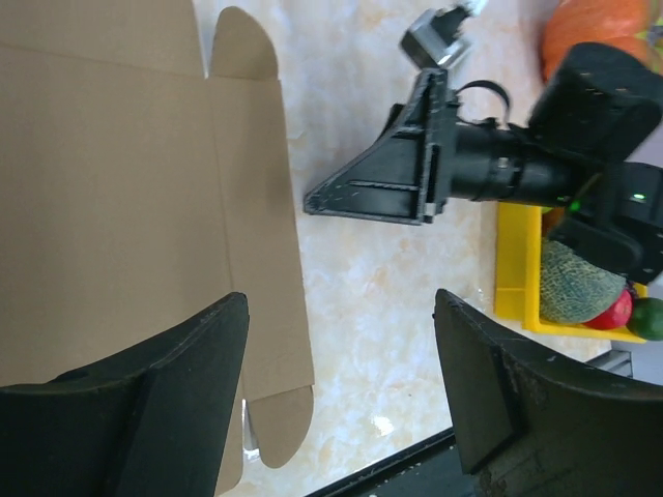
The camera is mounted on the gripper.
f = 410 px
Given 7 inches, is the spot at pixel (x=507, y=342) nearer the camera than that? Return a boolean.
true
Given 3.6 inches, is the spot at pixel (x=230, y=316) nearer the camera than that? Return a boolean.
false
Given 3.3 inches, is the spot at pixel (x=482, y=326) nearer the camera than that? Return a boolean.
false
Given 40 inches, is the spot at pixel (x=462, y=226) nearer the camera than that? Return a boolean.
true
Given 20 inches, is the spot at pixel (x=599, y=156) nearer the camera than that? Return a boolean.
true
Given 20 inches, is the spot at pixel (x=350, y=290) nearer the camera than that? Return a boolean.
true
